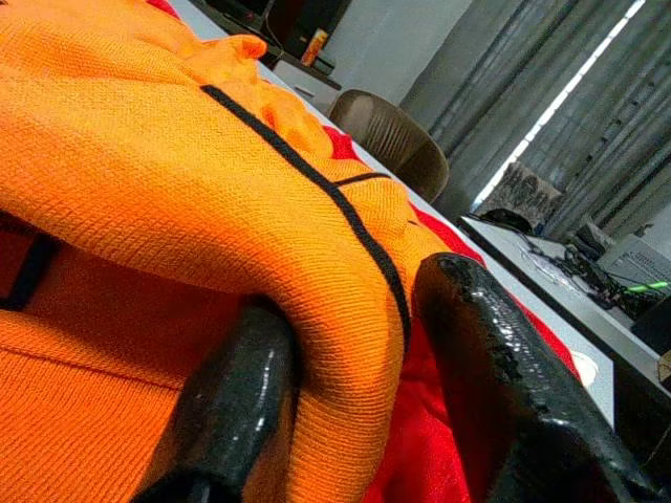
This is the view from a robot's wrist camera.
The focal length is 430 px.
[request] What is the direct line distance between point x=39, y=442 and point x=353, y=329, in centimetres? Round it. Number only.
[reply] 6
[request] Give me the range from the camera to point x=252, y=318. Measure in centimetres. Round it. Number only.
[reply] 7
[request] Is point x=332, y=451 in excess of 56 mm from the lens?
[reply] yes
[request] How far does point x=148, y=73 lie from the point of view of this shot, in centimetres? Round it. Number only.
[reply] 13
